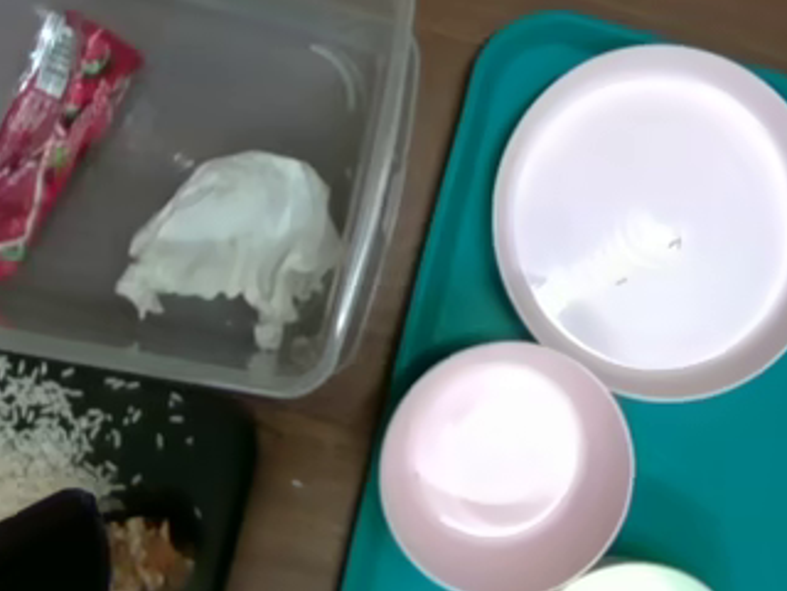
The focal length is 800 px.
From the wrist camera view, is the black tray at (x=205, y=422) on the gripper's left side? Yes.
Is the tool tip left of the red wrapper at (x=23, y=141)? No.
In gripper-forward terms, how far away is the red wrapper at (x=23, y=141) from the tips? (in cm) 29.1
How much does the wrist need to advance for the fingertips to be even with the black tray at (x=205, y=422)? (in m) 0.250
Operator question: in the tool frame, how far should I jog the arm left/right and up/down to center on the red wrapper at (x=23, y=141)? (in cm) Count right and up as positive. -22.3, -4.6
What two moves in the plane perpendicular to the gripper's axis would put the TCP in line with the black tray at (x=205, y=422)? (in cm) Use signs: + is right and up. -14.4, -18.0
